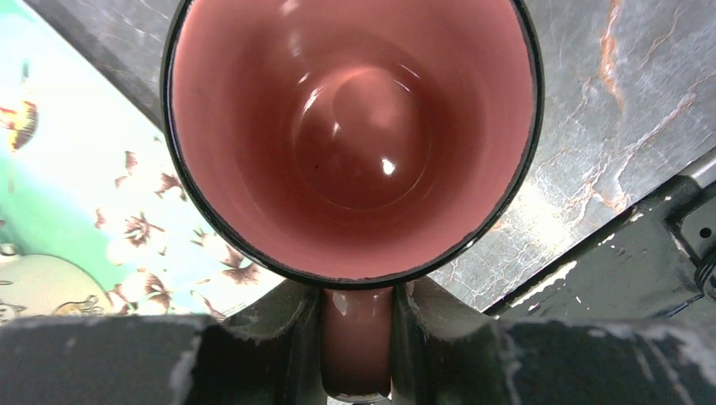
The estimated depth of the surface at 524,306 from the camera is 225 millimeters.
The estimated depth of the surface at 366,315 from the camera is 99 millimeters.
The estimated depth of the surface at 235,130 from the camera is 100 millimeters.
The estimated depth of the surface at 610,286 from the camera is 218 millimeters.
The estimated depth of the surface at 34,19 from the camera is 214 millimeters.
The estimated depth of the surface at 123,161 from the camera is 227 millimeters.
